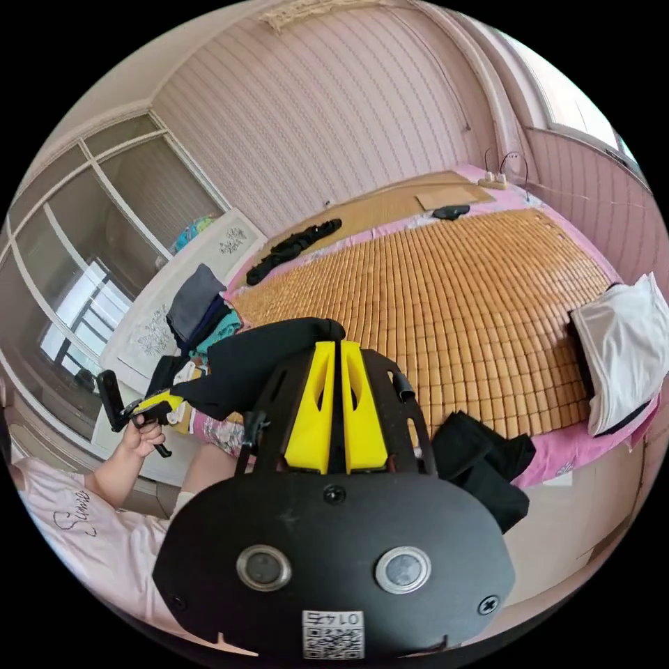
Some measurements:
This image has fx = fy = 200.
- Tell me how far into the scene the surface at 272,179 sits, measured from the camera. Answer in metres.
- 1.34 m
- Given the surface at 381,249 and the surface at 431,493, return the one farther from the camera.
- the surface at 381,249
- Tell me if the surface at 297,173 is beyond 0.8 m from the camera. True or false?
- true
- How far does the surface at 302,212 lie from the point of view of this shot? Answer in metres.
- 1.60 m
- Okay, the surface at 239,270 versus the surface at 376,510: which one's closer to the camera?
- the surface at 376,510
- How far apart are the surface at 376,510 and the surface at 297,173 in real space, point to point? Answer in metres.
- 1.97 m
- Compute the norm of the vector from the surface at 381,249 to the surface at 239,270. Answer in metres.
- 1.33 m
